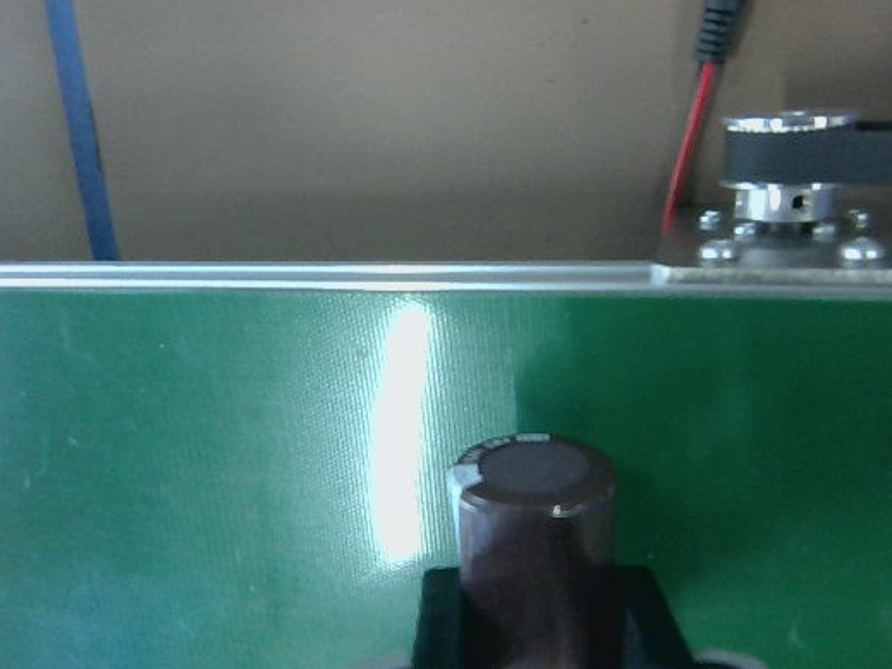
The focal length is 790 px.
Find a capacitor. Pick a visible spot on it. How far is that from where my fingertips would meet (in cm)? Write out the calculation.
Where the fingertips would meet: pixel (538, 617), depth: about 16.0 cm
Capacitor: pixel (533, 494), depth: about 14.1 cm
Forward = object depth - fingertip depth = 14.1 - 16.0 = -1.9 cm
Right of the fingertips: about -0.2 cm
Down from the fingertips: about -2.9 cm
Total distance = sqrt(forward^2 + right^2 + down^2) = sqrt((-1.9)^2 + (-0.2)^2 + (-2.9)^2) = 3.5 cm
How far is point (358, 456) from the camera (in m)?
0.18
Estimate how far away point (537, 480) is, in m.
0.14
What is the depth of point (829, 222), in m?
0.17
